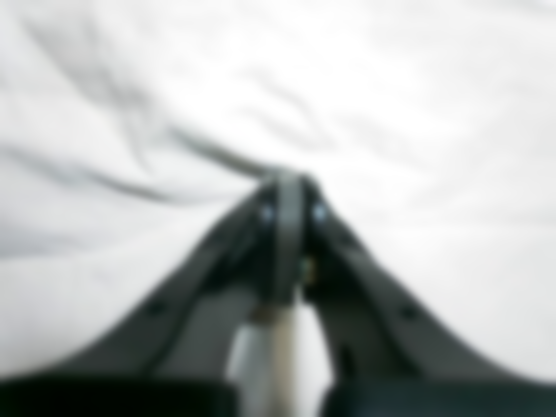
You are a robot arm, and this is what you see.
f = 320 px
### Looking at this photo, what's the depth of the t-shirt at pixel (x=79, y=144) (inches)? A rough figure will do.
5 in.

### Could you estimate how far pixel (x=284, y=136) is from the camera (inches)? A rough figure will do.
5 in.

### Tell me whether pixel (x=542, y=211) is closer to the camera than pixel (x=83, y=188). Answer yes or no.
No.

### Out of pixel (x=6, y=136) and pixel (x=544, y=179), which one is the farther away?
Pixel (x=544, y=179).

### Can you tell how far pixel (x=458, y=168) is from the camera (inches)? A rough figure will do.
6 in.

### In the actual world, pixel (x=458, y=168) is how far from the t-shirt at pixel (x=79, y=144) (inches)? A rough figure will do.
6 in.

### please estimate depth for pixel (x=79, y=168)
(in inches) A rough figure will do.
5 in.

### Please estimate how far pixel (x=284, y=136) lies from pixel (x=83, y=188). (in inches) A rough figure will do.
3 in.

